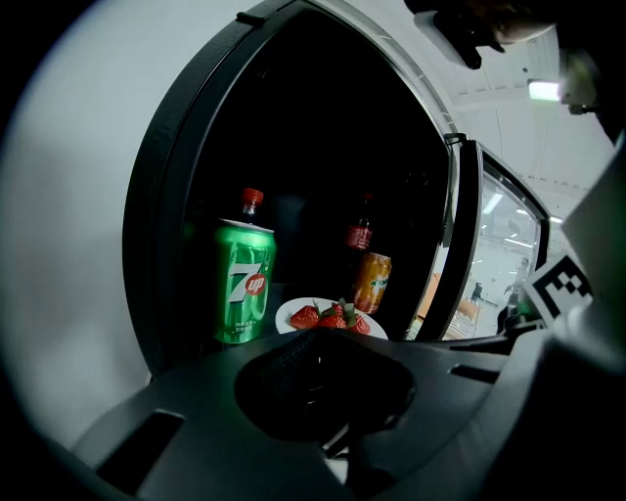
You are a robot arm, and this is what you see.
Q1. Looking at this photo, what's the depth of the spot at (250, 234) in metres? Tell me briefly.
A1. The spot at (250, 234) sits 0.107 m from the camera.

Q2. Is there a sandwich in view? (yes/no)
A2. no

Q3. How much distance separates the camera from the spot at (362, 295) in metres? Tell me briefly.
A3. The camera is separated from the spot at (362, 295) by 0.252 m.

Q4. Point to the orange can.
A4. (372, 282)

